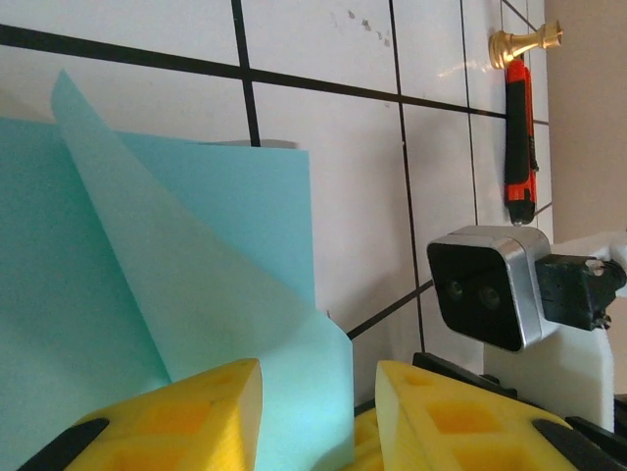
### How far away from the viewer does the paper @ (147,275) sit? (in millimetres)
The paper @ (147,275) has a depth from the camera of 94 mm.

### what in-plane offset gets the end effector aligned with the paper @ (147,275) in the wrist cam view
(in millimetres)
Before approaching the paper @ (147,275), the arm must first move 42 mm to the left and 22 mm up.

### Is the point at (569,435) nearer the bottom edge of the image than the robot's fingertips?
Yes.

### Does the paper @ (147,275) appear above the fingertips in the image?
Yes.

